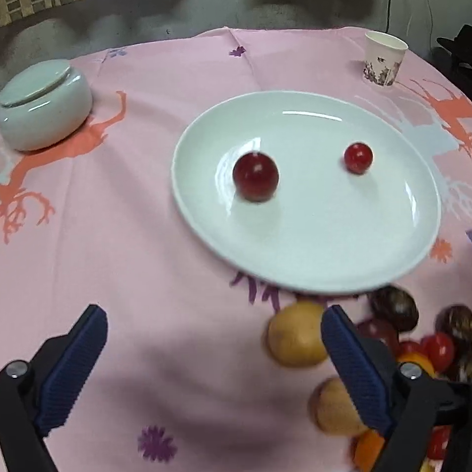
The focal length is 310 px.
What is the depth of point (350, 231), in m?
0.247
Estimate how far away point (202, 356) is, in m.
0.198
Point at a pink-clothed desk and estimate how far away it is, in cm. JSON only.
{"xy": [124, 257], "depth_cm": 24.5}
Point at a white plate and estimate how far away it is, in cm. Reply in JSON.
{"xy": [312, 267], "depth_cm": 22.7}
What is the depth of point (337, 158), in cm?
30.2
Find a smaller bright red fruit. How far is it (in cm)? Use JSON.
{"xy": [358, 157], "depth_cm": 27.2}
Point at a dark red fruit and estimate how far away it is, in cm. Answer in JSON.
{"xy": [255, 175], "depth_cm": 24.7}
